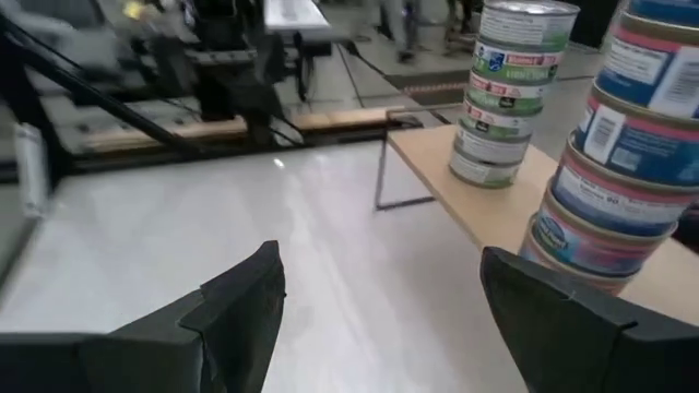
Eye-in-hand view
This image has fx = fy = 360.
[request] How far away from the fingertips is the top tin at (522, 23)? Reply in plain English.
[reply] Roughly 30.4 centimetres.
